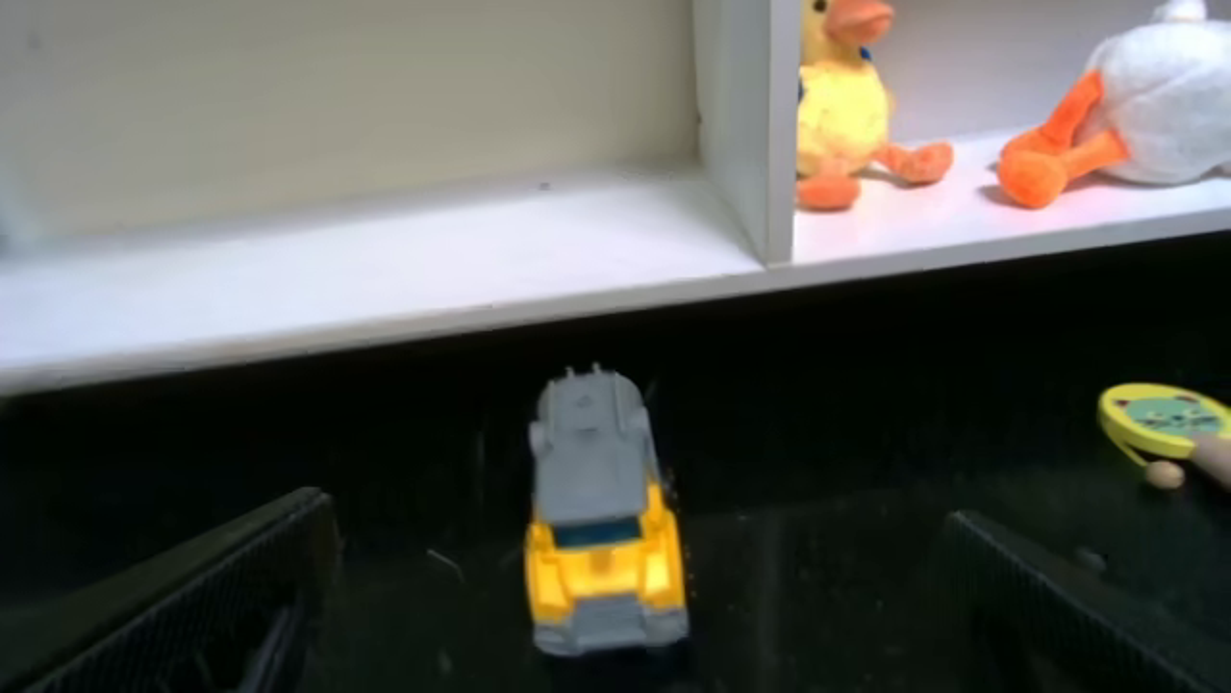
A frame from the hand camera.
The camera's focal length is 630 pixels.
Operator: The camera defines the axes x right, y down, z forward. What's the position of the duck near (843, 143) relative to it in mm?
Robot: [132, -112, 339]
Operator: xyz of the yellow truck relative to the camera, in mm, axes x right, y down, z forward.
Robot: [1, 75, 221]
